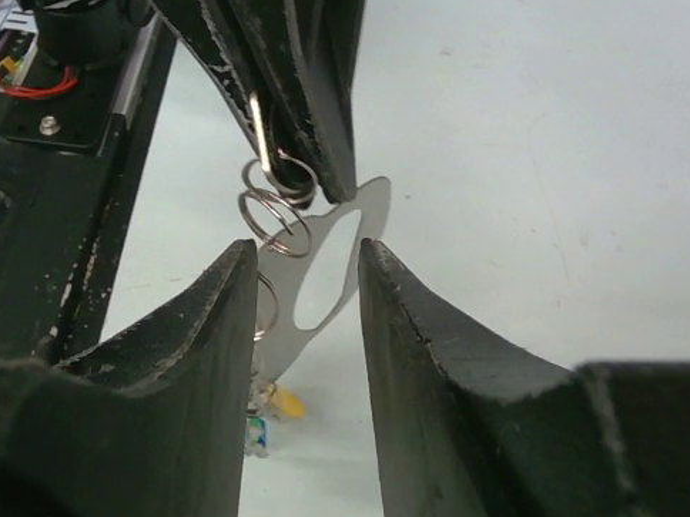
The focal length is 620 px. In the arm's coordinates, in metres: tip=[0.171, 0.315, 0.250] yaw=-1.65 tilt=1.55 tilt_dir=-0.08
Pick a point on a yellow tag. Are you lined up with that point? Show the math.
Yellow tag: at (285, 400)
Where the gripper would land if it went straight down: (245, 477)
Offset right in the image ≈ 0.022 m
Offset up in the image ≈ 0.043 m
Image right, in the arm's axes = (cos(yaw), sin(yaw)) = (cos(-1.65), sin(-1.65)) = (-0.079, -0.997)
Image up, in the arm's axes = (-sin(yaw), cos(yaw)) = (0.997, -0.079)
Move = offset right · image right + offset up · image up = 0.022 · (-0.079, -0.997) + 0.043 · (0.997, -0.079) = (0.041, -0.025) m
Target = tip + move = (0.171, 0.315) + (0.041, -0.025) = (0.212, 0.290) m
Distance to move = √(0.041² + (-0.025)²) = 0.048 m
Lined up (within 0.02 m)? 0.048 ≥ 0.02, so no
